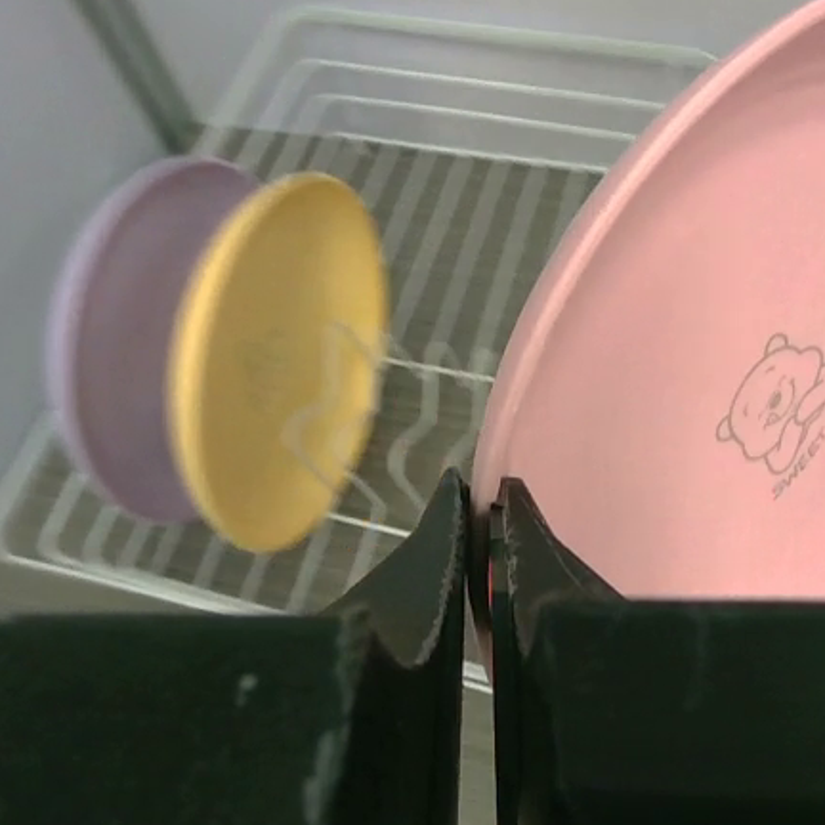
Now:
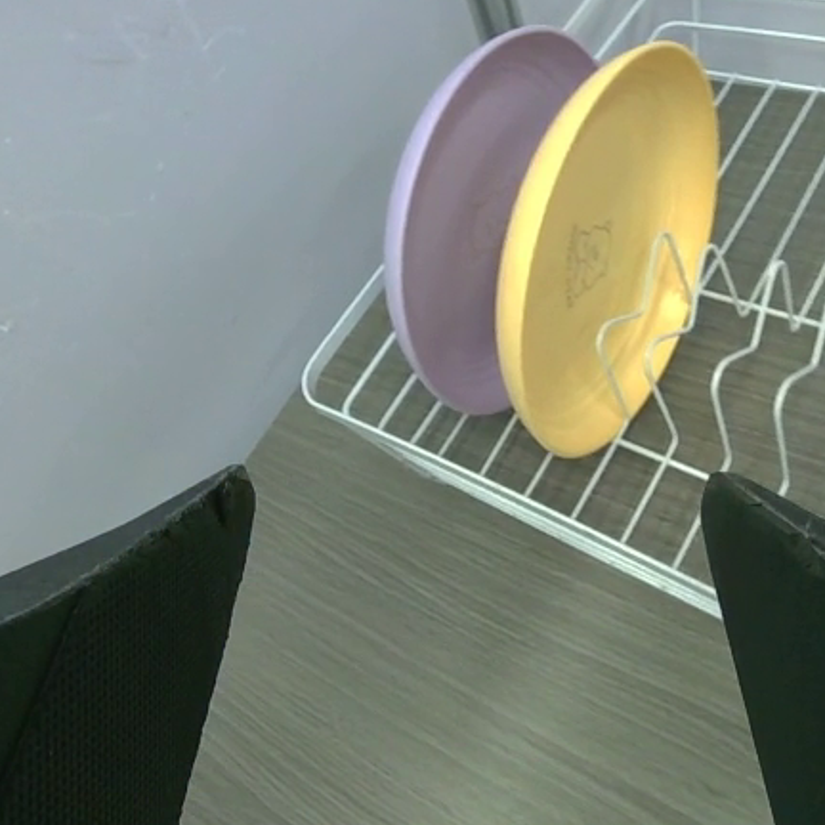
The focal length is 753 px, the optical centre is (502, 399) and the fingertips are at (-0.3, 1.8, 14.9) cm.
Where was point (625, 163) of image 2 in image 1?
[285, 276]
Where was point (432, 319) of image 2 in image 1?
[121, 445]
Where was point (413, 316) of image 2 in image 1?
[95, 448]
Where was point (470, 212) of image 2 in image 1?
[143, 334]
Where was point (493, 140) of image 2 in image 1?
[156, 262]
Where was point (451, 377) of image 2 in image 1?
[152, 494]
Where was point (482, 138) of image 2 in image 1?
[142, 264]
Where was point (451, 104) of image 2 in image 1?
[102, 249]
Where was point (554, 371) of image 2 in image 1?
[248, 475]
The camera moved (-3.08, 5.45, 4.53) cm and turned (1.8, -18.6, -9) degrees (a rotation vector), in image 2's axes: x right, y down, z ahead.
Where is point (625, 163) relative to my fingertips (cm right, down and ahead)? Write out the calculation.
Same point in image 1: (285, 276)
Lens distortion: small
With the camera's turn undone = (285, 276) rotated by (-1.8, 18.6, 9) degrees = (554, 292)
Parallax in y = 292 − 163 = 129 px
Pixels from centre = 292 − 399 = -107 px
Depth = (focal length × move down − pixels from centre × move ahead) ÷ parallax = (753 × 5.45 − (-107) × 4.53) ÷ 129 = (4103.85 − (-484.71)) ÷ 129 = 4588.56 ÷ 129 = 35.6 cm
Right of the camera = (x − centre x) × depth ÷ focal length = (625 − 502) × 35.6 ÷ 753 = 5.8 cm
Down from the camera = (y − centre y) × depth ÷ focal length = (163 − 399) × 35.6 ÷ 753 = -11.2 cm
From the fingertips = (right, down, depth) − fingertips = (5.8, -11.2, 35.6) − (-0.3, 1.8, 14.9) = (6.1, -13.0, 20.7) cm
Would the fingertips close on that exact spot? no
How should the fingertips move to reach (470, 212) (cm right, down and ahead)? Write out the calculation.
Same point in image 1: (143, 334)
Lens distortion: small
With the camera's turn undone = (143, 334) rotated by (-1.8, 18.6, 9) degrees = (422, 330)
Parallax in y = 330 − 212 = 118 px
Pixels from centre = 330 − 399 = -69 px
Depth = (focal length × move down − pixels from centre × move ahead) ÷ parallax = (753 × 5.45 − (-69) × 4.53) ÷ 118 = (4103.85 − (-312.57)) ÷ 118 = 4416.42 ÷ 118 = 37.4 cm
Right of the camera = (x − centre x) × depth ÷ focal length = (470 − 502) × 37.4 ÷ 753 = -1.6 cm
Down from the camera = (y − centre y) × depth ÷ focal length = (212 − 399) × 37.4 ÷ 753 = -9.3 cm
From the fingertips = (right, down, depth) − fingertips = (-1.6, -9.3, 37.4) − (-0.3, 1.8, 14.9) = (-1.3, -11.1, 22.5) cm
Would the fingertips close on that exact spot? no
